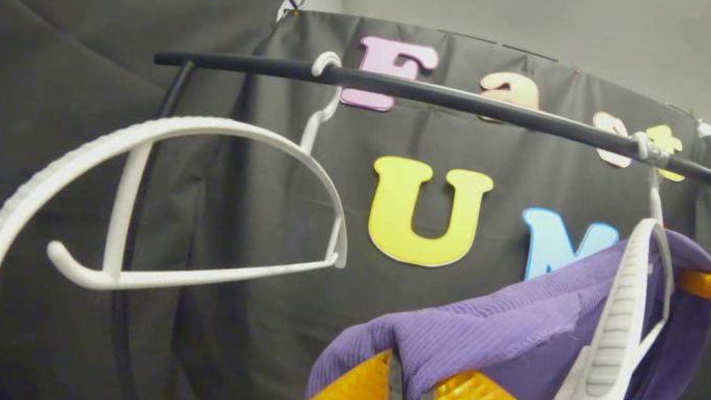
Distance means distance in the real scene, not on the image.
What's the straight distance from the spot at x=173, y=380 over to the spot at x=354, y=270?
approx. 722 mm
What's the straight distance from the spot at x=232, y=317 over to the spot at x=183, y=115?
approx. 617 mm
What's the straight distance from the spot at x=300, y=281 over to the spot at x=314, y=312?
approx. 94 mm
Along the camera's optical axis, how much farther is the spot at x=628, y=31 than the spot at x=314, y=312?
approx. 589 mm
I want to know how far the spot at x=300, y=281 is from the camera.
approx. 797 mm
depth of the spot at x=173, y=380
approx. 755 mm
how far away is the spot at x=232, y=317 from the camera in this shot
approx. 794 mm
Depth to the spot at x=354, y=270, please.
approx. 789 mm
